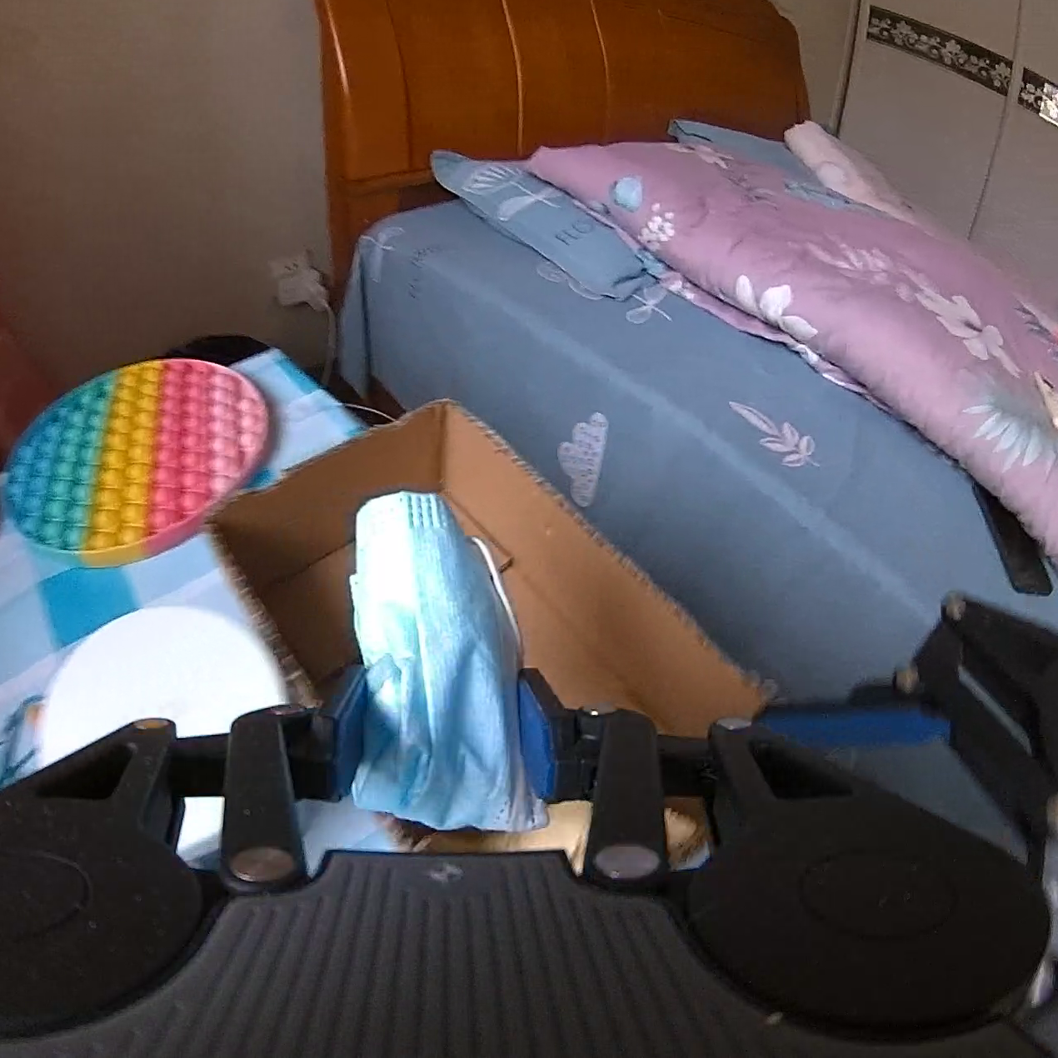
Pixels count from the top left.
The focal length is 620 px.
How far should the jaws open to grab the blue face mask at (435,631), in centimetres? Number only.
3.7
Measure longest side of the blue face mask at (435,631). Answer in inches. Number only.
3.1
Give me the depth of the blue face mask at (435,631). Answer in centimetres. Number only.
13.8
